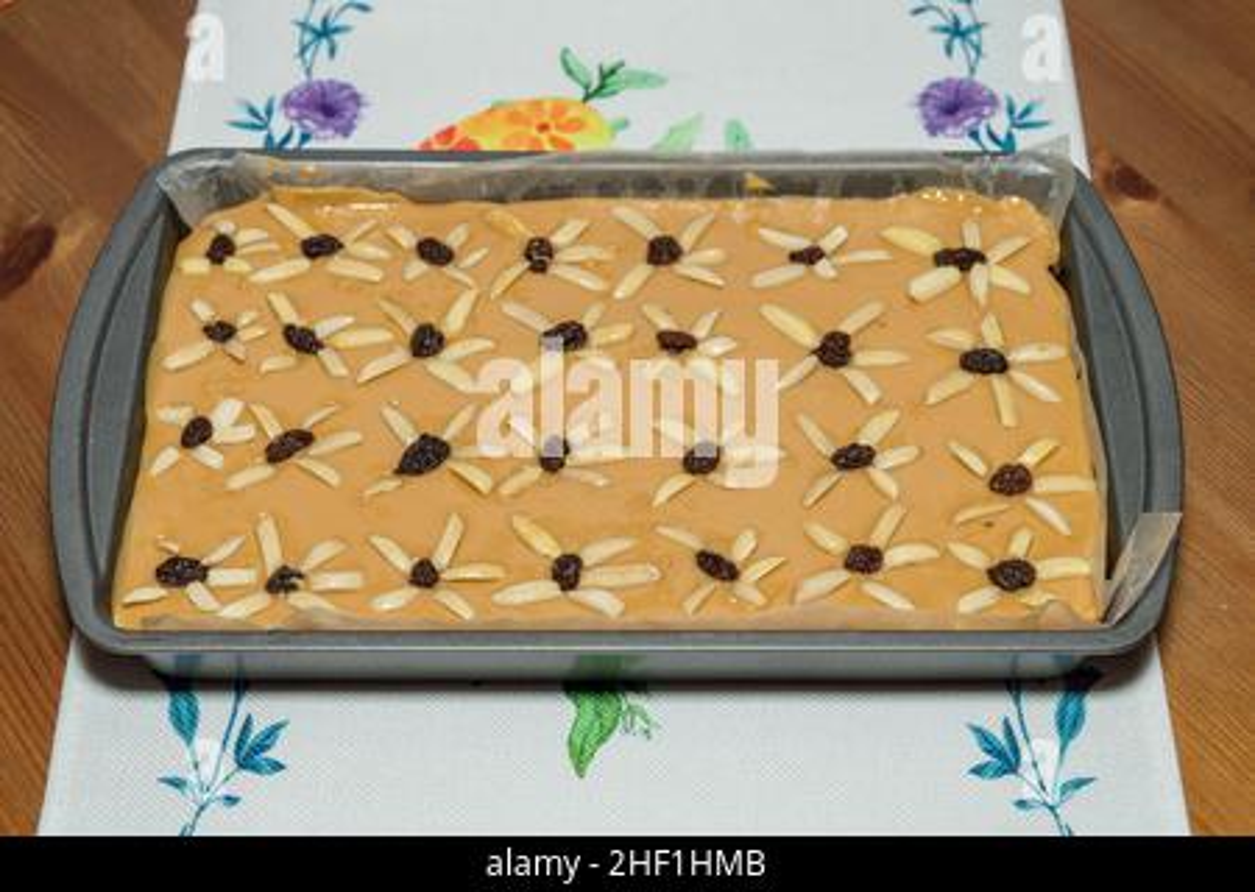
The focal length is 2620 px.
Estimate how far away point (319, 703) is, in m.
0.906
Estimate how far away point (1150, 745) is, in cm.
89.8
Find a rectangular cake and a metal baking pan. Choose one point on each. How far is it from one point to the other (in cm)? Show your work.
Rectangular cake: pixel (617, 416), depth ~ 94.8 cm
Metal baking pan: pixel (595, 653), depth ~ 86.2 cm
Difference in the image plane ~ 7.9 cm
Depth difference = 94.8 - 86.2 = 8.6 cm
Total distance = sqrt(difference in the image plane**2 + depth difference**2) = sqrt(7.9**2 + 8.6**2) = 11.7 cm
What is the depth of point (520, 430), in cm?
94.2
